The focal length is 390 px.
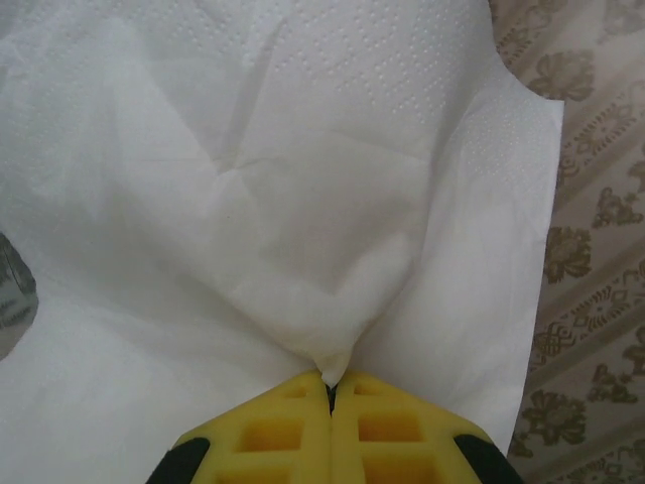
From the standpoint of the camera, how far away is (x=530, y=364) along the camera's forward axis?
1.559ft

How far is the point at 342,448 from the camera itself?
60 mm

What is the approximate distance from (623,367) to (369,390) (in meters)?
0.48

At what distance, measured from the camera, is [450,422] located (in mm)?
66

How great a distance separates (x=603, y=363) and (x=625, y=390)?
0.03 metres

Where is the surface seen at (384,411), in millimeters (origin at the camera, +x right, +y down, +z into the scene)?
(11, 31, 71)

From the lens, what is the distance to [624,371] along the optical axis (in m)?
0.43

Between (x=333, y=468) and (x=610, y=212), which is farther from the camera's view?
(x=610, y=212)

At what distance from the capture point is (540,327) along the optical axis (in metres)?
0.47

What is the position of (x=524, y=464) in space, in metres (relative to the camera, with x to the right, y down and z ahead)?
(0.248, 0.277, 0.485)

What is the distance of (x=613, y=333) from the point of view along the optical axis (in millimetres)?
429

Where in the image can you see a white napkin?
(303, 202)

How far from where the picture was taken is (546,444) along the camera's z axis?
18.51 inches

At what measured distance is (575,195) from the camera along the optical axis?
424mm

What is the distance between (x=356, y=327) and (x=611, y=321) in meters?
0.47

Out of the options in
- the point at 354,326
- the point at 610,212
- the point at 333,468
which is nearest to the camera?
the point at 333,468

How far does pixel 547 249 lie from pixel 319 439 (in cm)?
46.9

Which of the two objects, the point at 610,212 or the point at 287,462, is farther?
the point at 610,212
